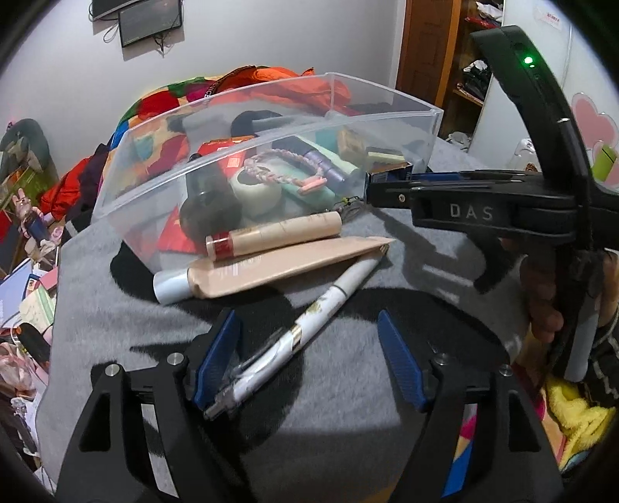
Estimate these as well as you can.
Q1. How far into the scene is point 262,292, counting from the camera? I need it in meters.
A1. Approximately 0.134 meters.

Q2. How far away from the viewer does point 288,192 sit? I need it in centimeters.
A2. Approximately 14.5 centimeters.

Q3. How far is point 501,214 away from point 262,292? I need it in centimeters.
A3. Approximately 12.6 centimeters.

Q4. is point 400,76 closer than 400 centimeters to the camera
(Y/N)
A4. Y.

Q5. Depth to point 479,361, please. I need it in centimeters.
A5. Approximately 9.7 centimeters.

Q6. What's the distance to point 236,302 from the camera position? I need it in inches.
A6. Approximately 5.1 inches.

